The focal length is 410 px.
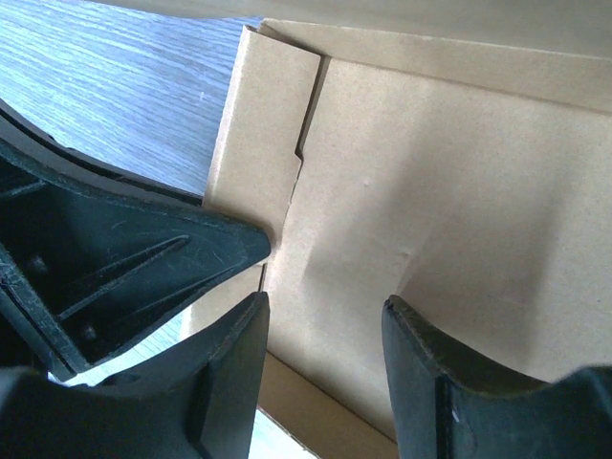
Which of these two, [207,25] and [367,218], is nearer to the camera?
[367,218]

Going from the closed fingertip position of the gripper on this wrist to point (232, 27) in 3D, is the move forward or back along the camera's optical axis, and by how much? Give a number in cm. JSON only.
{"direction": "forward", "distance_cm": 3.1}

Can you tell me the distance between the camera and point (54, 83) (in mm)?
263

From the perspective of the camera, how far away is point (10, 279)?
0.382 ft

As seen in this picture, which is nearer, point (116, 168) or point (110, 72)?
point (116, 168)

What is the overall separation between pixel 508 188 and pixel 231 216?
0.316ft

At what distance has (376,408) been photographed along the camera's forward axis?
150 mm

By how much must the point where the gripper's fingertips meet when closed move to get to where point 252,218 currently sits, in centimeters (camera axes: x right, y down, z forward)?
(-2.7, -2.4, 1.4)

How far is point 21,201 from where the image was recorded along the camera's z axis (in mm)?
115

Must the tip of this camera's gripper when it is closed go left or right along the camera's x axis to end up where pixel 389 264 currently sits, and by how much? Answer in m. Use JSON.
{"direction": "right", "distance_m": 0.023}

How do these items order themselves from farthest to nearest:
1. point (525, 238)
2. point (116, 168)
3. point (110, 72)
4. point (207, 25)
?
1. point (110, 72)
2. point (207, 25)
3. point (116, 168)
4. point (525, 238)

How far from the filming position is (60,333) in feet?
0.42

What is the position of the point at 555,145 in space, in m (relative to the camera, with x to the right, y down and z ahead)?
(0.070, -0.024, 0.112)

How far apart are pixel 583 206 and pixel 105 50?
0.24 meters

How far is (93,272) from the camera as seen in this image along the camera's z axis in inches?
5.25

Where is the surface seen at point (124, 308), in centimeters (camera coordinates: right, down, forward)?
(-6.0, 2.6, 14.0)

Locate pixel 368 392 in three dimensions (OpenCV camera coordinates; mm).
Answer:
(23, 61, 151)

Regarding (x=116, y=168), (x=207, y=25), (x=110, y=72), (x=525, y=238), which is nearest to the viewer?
(x=525, y=238)

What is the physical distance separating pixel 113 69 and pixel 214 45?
0.250 ft

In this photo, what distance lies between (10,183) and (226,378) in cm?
7.8

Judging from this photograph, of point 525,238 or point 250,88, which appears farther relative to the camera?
point 250,88

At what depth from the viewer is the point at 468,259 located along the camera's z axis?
129mm

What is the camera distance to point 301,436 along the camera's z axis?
0.14 meters

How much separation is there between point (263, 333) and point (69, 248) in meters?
0.06

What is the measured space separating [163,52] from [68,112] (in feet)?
0.30

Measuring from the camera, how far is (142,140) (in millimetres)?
223

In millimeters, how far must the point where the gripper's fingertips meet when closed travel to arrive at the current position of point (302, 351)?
33
